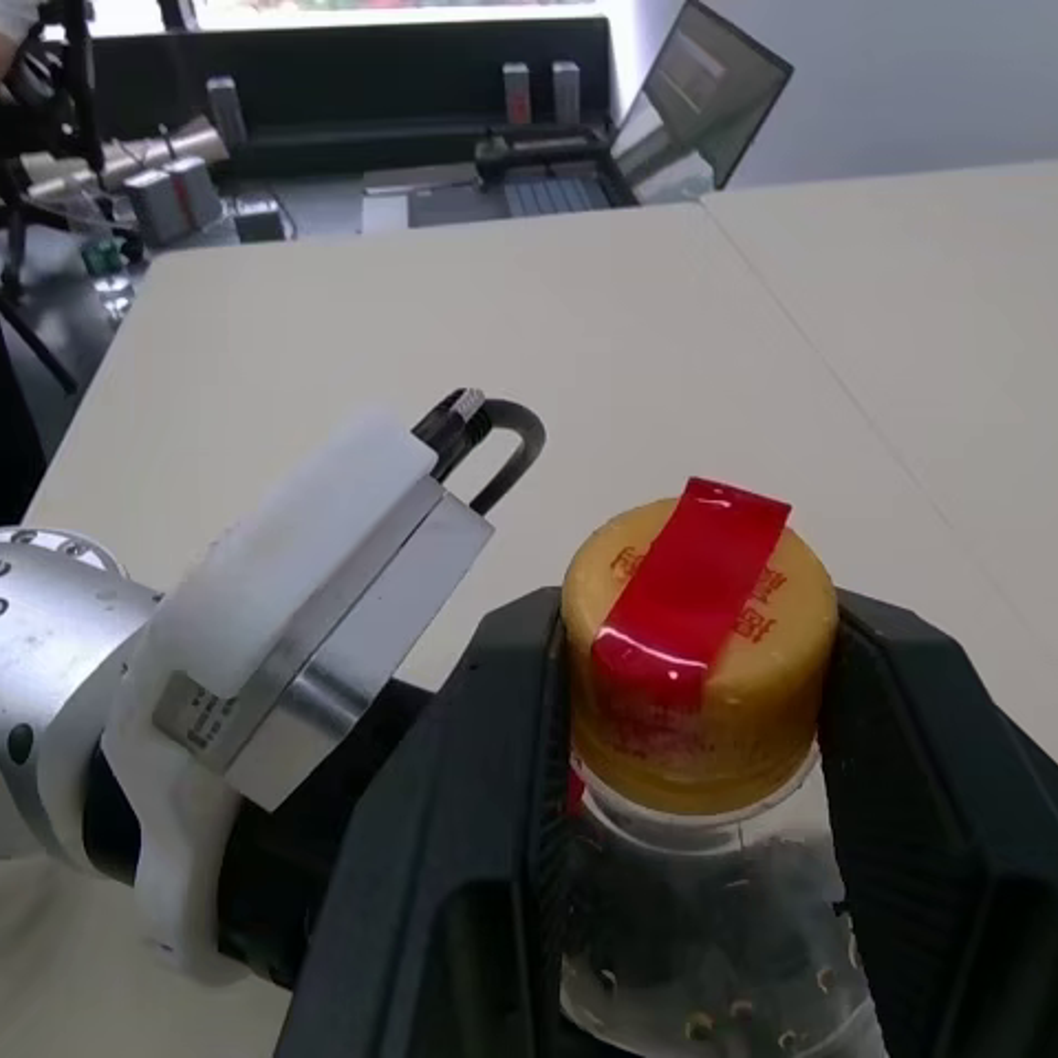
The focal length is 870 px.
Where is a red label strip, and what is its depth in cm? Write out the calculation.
Location: (671, 618)
Edges: (638, 569), (738, 617)
Size in the image = sqrt((738 - 638)^2 + (617 - 569)^2) = 111 px
Actual size: about 1.1 cm
Distance = focal length * actual size / size in the image = 870 * 1.1 / 111 = 8.6 cm
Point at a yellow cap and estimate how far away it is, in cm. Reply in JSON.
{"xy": [726, 750], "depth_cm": 8.4}
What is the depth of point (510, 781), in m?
0.064
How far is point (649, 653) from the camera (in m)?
0.081
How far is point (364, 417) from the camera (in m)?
0.114
